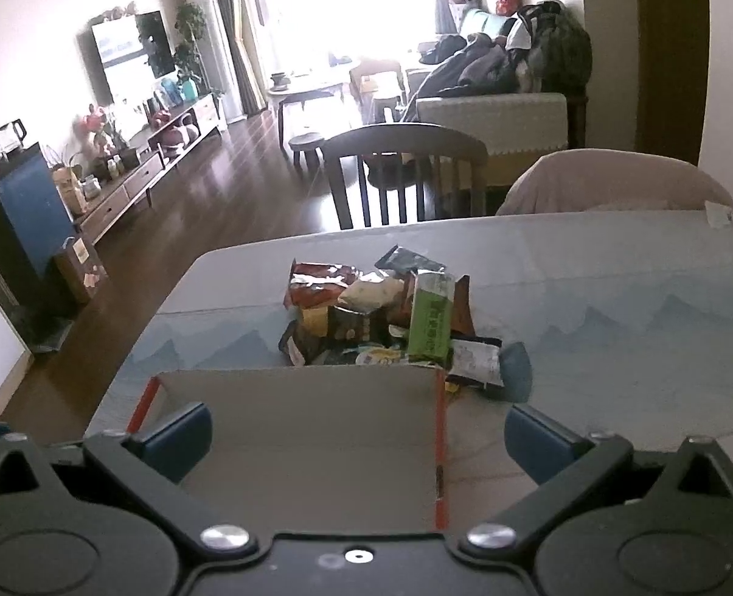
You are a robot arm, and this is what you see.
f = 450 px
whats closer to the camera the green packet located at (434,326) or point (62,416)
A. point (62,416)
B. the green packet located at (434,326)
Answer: B. the green packet located at (434,326)
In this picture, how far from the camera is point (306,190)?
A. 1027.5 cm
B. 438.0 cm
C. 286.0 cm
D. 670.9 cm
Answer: C. 286.0 cm
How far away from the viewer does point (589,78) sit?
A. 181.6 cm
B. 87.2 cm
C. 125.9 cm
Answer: A. 181.6 cm
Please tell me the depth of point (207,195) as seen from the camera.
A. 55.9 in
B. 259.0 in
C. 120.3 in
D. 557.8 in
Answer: C. 120.3 in
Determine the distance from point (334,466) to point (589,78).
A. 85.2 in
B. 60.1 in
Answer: A. 85.2 in
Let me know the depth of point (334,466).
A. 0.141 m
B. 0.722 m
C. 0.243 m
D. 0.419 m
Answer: D. 0.419 m
